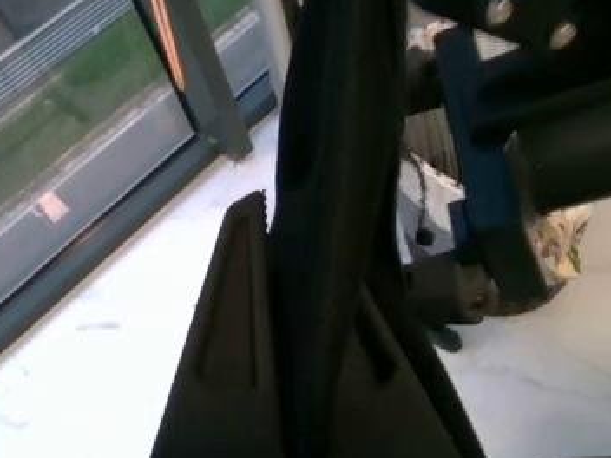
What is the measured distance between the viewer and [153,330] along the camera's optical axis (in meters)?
1.346

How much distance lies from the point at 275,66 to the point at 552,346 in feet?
3.065

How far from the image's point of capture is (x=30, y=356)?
1.349 meters

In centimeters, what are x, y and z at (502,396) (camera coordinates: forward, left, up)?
(114.8, -36.9, -32.2)

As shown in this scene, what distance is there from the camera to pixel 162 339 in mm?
1329

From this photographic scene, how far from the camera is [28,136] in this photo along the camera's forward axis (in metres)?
1.297

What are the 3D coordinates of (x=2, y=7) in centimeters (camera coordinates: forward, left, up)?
(113.7, 65.6, 48.1)

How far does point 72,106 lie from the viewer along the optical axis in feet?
4.462

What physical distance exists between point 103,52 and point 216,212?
50.9 centimetres

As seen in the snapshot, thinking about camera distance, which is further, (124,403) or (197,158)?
(197,158)

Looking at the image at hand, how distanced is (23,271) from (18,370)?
0.268 m

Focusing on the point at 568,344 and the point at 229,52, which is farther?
the point at 229,52

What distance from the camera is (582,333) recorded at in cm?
120.2

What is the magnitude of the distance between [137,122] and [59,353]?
658 mm

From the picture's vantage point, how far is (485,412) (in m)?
1.132

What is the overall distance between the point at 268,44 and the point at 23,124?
2.133 ft

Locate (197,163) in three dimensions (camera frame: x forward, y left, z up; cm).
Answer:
(164.7, 32.7, 19.1)

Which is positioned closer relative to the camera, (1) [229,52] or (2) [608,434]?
(2) [608,434]

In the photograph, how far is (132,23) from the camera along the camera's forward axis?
1403 mm

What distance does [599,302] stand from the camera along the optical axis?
1.238 m

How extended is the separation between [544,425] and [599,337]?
21.9 centimetres
